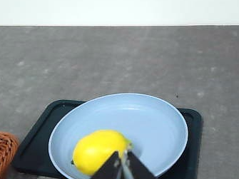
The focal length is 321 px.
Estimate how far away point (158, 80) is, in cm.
61.3
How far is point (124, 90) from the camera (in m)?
0.599
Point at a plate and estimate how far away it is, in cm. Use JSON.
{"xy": [149, 124], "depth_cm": 50.0}
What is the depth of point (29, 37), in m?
0.838
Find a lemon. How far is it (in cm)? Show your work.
Location: (97, 148)
Edge pixels: (73, 164), (122, 134)
Size in pixels = sqrt((122 - 73)**2 + (164 - 134)**2) = 57 px
Physical size ~ 7.3 cm
Depth = focal length * physical size / size in pixels = 321 * 7.3 / 57 = 41.1 cm
